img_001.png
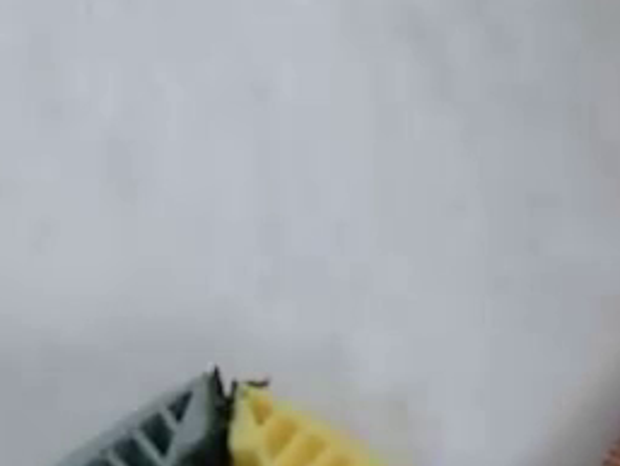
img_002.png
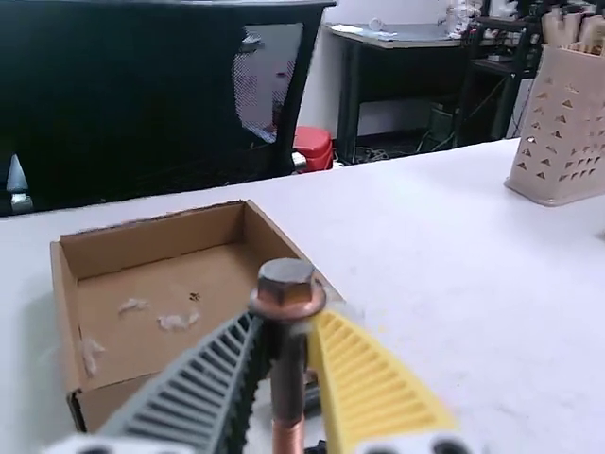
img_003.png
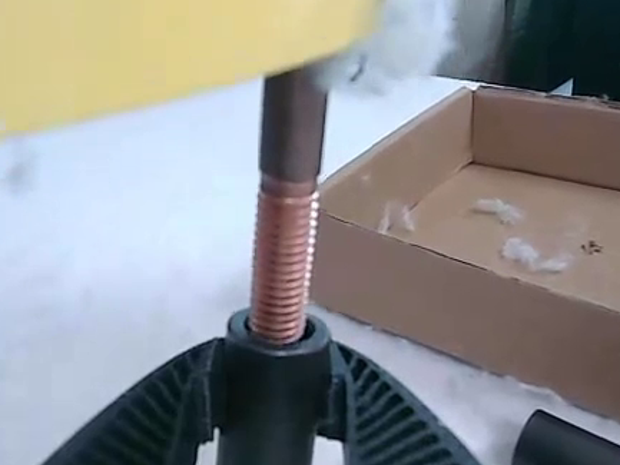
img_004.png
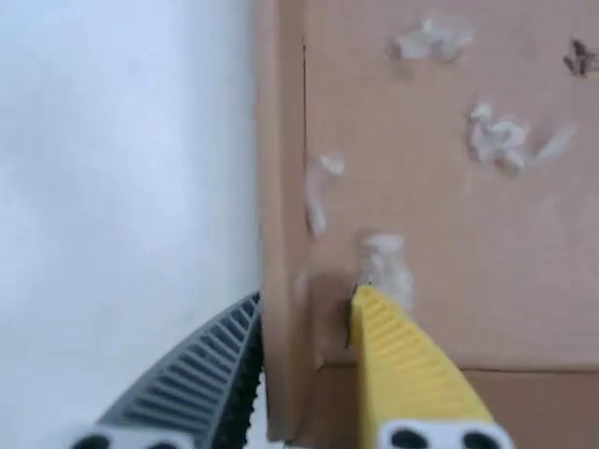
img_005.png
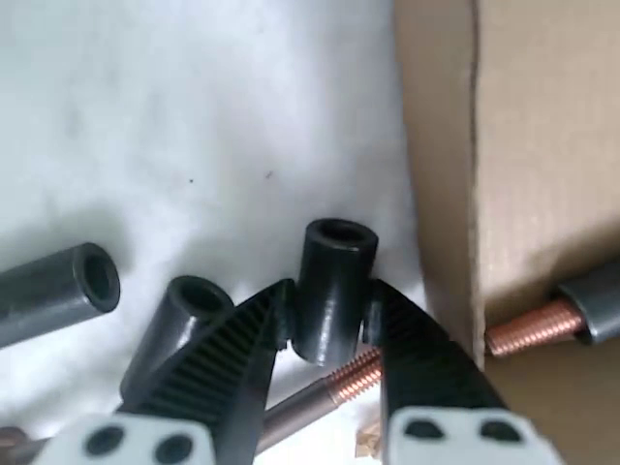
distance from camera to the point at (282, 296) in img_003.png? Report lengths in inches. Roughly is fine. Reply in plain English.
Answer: Seen from the camera, the point at (282, 296) in img_003.png lies at a depth of 5 in.
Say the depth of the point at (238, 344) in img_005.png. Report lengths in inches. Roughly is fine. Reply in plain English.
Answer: The camera sees the point at (238, 344) in img_005.png at a depth of 4 in.
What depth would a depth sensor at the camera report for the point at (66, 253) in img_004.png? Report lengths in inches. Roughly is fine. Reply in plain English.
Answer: The distance from the camera to the point at (66, 253) in img_004.png comes out to 6 in.
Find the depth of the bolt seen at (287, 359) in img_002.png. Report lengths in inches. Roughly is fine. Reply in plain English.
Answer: The image puts the bolt seen at (287, 359) in img_002.png at a depth of 5 in.
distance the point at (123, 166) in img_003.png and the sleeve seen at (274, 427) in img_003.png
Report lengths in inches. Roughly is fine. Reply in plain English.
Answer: The Euclidean distance from the point at (123, 166) in img_003.png to the sleeve seen at (274, 427) in img_003.png measures 11 in.
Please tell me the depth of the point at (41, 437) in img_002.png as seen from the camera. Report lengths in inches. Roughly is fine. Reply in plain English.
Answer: Relative to the camera, the point at (41, 437) in img_002.png sits at a depth of 10 in.
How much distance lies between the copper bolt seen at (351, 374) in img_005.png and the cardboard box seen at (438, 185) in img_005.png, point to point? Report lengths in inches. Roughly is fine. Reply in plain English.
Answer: A straight line from the copper bolt seen at (351, 374) in img_005.png to the cardboard box seen at (438, 185) in img_005.png would be 3 in long.
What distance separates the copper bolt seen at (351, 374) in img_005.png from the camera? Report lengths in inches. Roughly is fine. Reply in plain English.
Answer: From where the picture was taken, the copper bolt seen at (351, 374) in img_005.png is about 5 in away.
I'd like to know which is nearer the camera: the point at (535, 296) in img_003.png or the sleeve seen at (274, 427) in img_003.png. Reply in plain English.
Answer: Between the sleeve seen at (274, 427) in img_003.png and the point at (535, 296) in img_003.png, the nearer to the camera turns out to be the sleeve seen at (274, 427) in img_003.png.
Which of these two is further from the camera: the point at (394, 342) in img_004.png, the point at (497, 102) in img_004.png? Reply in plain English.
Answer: Out of the point at (394, 342) in img_004.png and the point at (497, 102) in img_004.png, the one further from the camera is the point at (497, 102) in img_004.png.
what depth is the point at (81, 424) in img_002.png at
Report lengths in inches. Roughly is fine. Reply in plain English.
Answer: Seen from the camera, the point at (81, 424) in img_002.png lies at a depth of 10 in.
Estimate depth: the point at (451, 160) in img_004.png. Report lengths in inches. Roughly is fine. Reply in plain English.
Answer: Relative to the camera, the point at (451, 160) in img_004.png sits at a depth of 5 in.
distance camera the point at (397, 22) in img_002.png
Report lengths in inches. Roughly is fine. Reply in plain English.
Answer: The range from the camera to the point at (397, 22) in img_002.png is 94 in.
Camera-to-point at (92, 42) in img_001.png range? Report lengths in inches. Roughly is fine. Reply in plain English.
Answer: Looking through the camera, the point at (92, 42) in img_001.png is about 7 in away.
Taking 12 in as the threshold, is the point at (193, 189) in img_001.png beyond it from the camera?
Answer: No
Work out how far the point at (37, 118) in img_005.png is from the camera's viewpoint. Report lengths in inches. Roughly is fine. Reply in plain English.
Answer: The point at (37, 118) in img_005.png appears at a camera distance of 4 in.
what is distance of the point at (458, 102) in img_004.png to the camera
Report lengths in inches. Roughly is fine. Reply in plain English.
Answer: The z-distance from the camera to the point at (458, 102) in img_004.png is 5 in.
